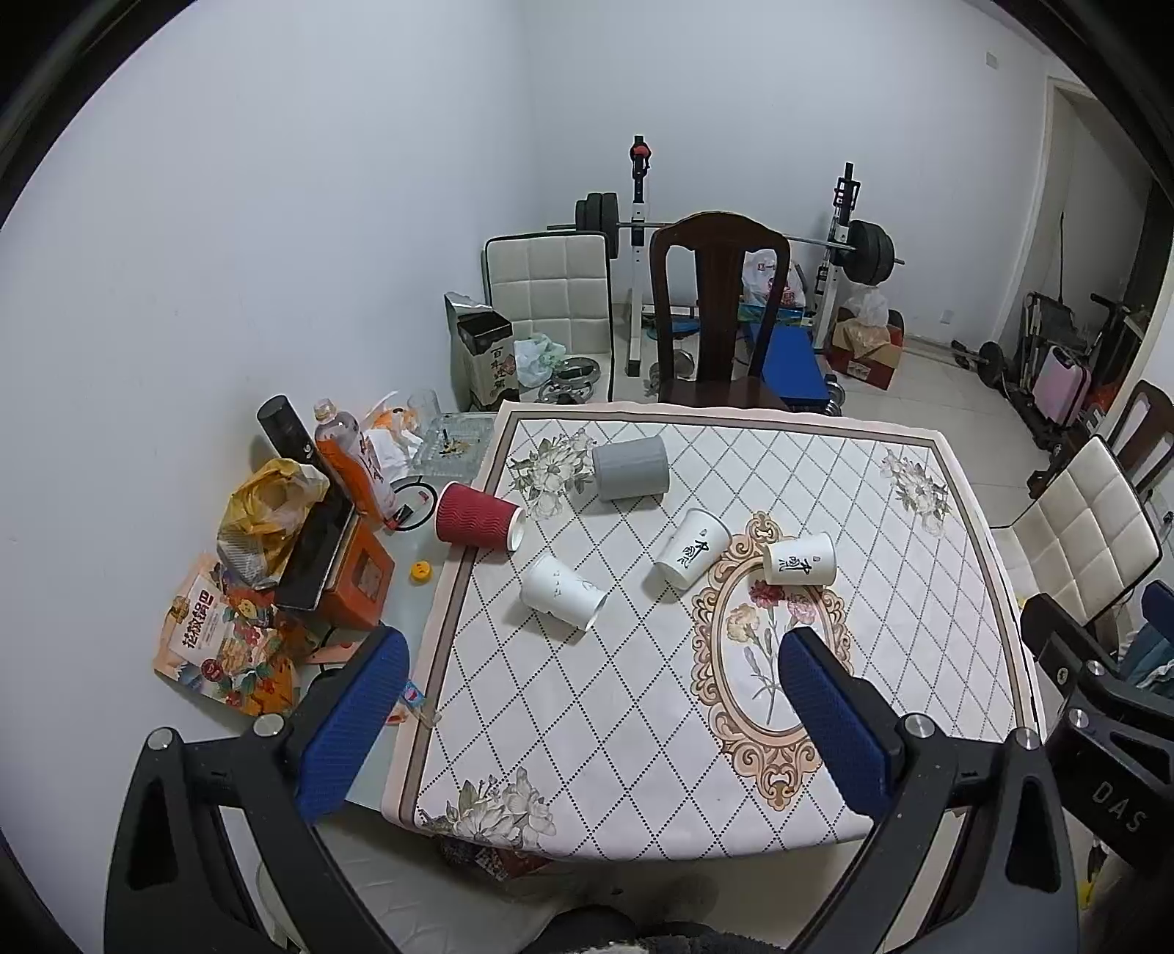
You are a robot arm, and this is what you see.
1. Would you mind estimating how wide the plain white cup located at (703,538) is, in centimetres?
~6.1 cm.
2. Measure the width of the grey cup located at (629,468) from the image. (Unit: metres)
~0.104 m.
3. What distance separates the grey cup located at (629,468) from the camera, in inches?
~24.6 in.
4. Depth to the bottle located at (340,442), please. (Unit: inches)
~21.6 in.
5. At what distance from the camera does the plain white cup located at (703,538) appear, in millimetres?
~550 mm.
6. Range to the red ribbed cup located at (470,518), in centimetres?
~58.7 cm.
